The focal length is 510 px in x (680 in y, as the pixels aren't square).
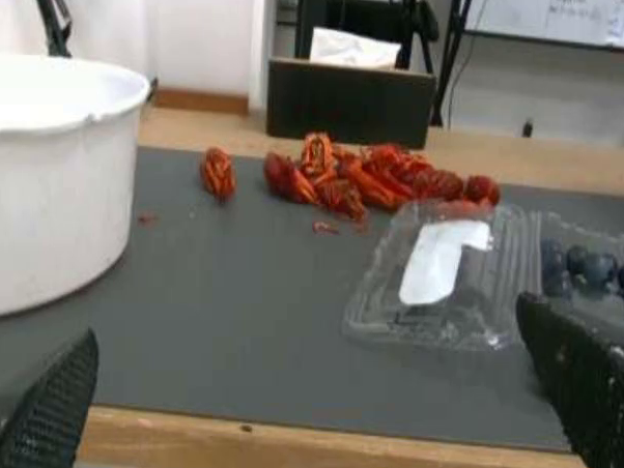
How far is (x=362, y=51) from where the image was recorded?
745mm

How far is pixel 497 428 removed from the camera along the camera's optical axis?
267mm

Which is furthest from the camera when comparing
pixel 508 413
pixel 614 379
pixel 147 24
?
pixel 147 24

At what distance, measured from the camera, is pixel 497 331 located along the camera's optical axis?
0.298m

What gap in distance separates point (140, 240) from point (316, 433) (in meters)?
0.211

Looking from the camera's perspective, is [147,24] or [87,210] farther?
[147,24]

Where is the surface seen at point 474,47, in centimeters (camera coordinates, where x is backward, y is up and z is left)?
(-290.8, 76.0, -87.5)

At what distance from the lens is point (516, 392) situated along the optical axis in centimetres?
29.5

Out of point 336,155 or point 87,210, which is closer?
point 87,210

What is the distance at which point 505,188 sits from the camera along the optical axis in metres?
0.635

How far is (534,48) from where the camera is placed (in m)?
2.910

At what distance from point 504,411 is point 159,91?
0.675 m

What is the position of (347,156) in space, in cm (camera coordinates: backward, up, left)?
(-57.3, 6.3, -3.8)

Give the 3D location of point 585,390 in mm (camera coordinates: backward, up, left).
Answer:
(-99, -22, -51)

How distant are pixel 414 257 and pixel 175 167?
290 mm

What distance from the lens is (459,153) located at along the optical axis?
2.467 ft

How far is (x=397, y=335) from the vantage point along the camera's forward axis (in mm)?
308

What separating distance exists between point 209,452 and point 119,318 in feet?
0.323

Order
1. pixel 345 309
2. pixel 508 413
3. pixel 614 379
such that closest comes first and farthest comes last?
pixel 614 379 < pixel 508 413 < pixel 345 309

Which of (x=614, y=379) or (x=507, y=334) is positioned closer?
(x=614, y=379)

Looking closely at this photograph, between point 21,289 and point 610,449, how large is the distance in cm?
29.0

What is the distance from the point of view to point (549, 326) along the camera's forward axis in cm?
11.0

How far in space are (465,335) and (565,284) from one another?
136mm
